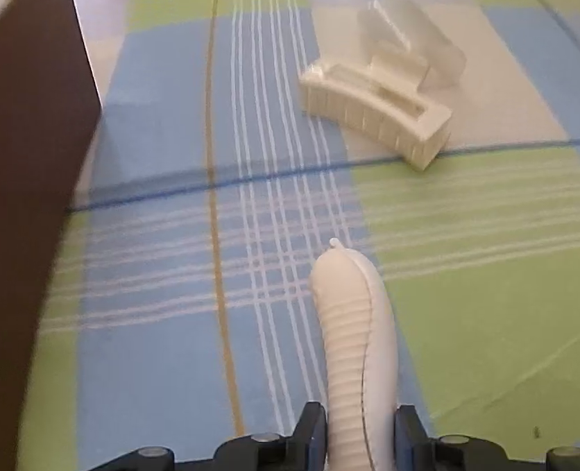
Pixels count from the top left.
how far away is the white brush at (356,376) from the camera in this shot
(in m) Around 0.137 m.
Say which is nearer to the lens: the point at (97,329) or the point at (336,117). The point at (97,329).
So how far away from us is the point at (145,182) in this picture in m? About 0.276 m from the camera.
How far does the point at (123,126) lie from the point of view of this shot in m? 0.304 m from the camera.
Looking at this photo, is the point at (352,200) farther from the camera than the point at (19,317)? Answer yes or no. yes
I need the actual distance from the point at (310,83) to the white brush at (356,376), not the on-screen one. (in m) My estimate is 0.191 m.
